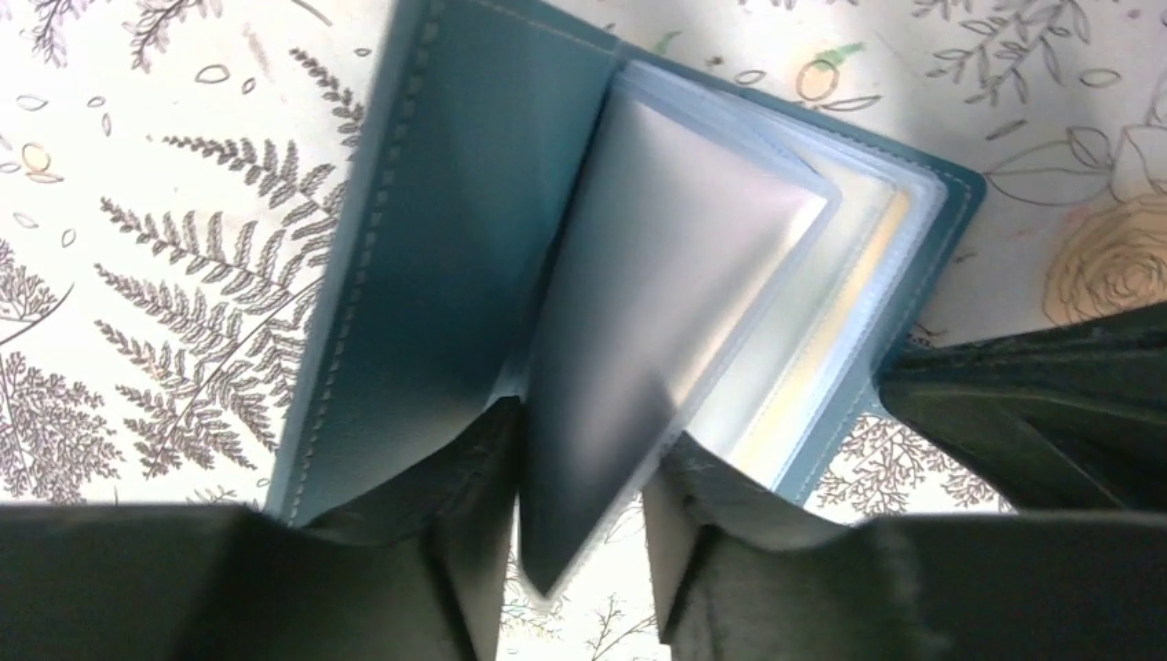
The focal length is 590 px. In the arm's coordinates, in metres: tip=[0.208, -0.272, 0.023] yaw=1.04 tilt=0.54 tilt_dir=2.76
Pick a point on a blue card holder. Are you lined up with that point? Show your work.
Blue card holder: pixel (500, 68)
Going straight down, the gripper lands at: (577, 411)
Error right in the image ≈ -0.008 m
Error up in the image ≈ 0.077 m
Image right, in the arm's axes = (cos(yaw), sin(yaw)) = (cos(1.04), sin(1.04)) = (0.506, 0.862)
Image up, in the arm's axes = (-sin(yaw), cos(yaw)) = (-0.862, 0.506)
Move = error right × image right + error up × image up = -0.008 × (0.506, 0.862) + 0.077 × (-0.862, 0.506) = (-0.070, 0.032) m
Goal = tip + move = (0.208, -0.272) + (-0.070, 0.032) = (0.138, -0.240) m
Length of the move = √((-0.070)² + 0.032²) = 0.077 m
Lined up (within 0.02 m)? 0.077 ≥ 0.02, so no
